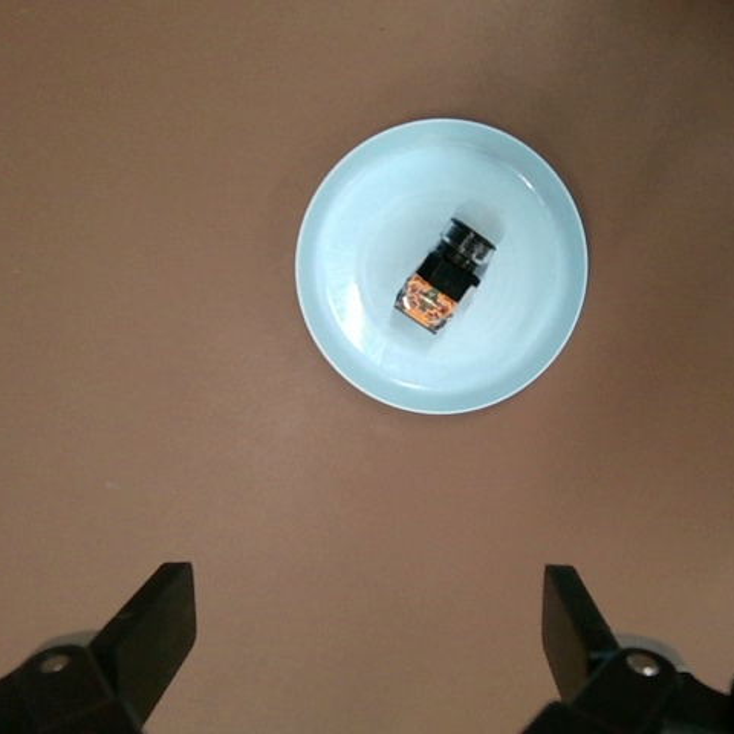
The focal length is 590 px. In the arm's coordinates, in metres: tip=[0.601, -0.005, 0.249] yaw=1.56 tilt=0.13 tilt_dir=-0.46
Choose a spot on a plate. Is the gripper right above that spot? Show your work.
Plate: pixel (383, 205)
Going straight down, the gripper lands at: (411, 392)
Offset right in the image ≈ -0.016 m
Offset up in the image ≈ 0.123 m
Image right, in the arm's axes = (cos(yaw), sin(yaw)) = (cos(1.56), sin(1.56)) = (0.011, 1.000)
Image up, in the arm's axes = (-sin(yaw), cos(yaw)) = (-1.000, 0.011)
Move = offset right · image right + offset up · image up = -0.016 · (0.011, 1.000) + 0.123 · (-1.000, 0.011) = (-0.123, -0.015) m
New position = tip + move = (0.601, -0.005) + (-0.123, -0.015) = (0.478, -0.020) m
Length of the move = √((-0.123)² + (-0.015)²) = 0.124 m
Lined up (within 0.02 m)? 0.124 ≥ 0.02, so no
